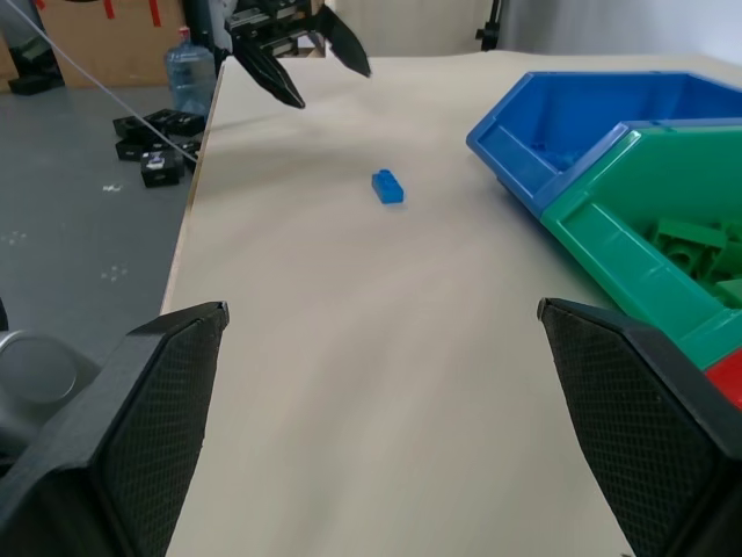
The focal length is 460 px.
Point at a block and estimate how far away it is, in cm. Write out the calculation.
Location: (387, 185)
Opposite edges: (378, 170), (397, 205)
Size in pixels = √((397 − 378)² + (205 − 170)²) = 40 px
True size ≈ 2.9 cm
Depth = focal length × true size / size in pixels = 460 × 2.9 / 40 = 33.4 cm
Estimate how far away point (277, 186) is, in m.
0.345
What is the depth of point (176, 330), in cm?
7.8
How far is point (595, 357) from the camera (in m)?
0.080
